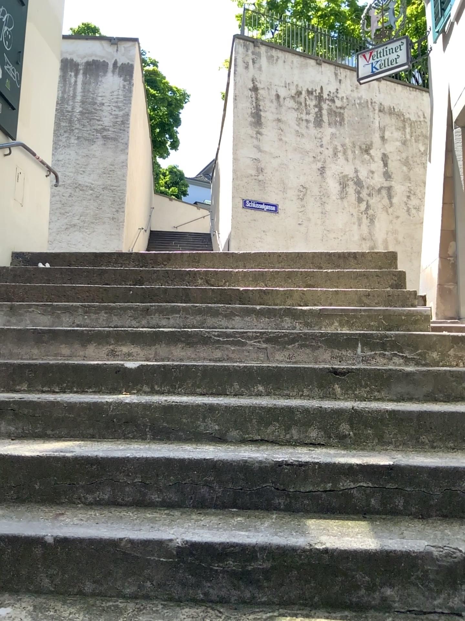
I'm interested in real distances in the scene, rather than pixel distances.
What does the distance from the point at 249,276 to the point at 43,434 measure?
1941 mm

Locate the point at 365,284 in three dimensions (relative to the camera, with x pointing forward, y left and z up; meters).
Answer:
(3.43, -0.88, 0.17)

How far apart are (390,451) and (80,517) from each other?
1.06m

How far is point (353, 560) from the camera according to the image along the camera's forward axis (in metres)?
1.38

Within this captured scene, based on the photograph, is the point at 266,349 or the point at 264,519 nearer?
the point at 264,519

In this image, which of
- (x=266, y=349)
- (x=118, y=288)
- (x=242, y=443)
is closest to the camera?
(x=242, y=443)

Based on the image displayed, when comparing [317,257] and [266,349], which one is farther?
[317,257]

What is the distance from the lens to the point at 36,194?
431 cm

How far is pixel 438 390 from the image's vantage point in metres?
2.24

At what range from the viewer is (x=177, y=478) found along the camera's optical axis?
1730mm

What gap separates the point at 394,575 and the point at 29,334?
7.23 ft

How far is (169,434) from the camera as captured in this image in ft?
6.54

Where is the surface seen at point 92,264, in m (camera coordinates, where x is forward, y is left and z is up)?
(3.91, 1.07, 0.33)

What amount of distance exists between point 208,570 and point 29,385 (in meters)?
1.31

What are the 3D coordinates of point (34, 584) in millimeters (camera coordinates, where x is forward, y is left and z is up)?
(1415, 547, -755)

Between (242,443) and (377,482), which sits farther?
(242,443)

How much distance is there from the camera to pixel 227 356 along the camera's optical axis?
8.40 ft

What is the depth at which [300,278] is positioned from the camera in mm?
3521

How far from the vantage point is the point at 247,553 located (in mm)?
1402

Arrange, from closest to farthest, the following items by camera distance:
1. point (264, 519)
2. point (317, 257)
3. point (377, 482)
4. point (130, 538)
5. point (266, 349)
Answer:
point (130, 538) < point (264, 519) < point (377, 482) < point (266, 349) < point (317, 257)

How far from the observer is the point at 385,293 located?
130 inches

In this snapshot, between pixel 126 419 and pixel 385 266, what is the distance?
7.50 feet

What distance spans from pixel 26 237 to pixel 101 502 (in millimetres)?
3056
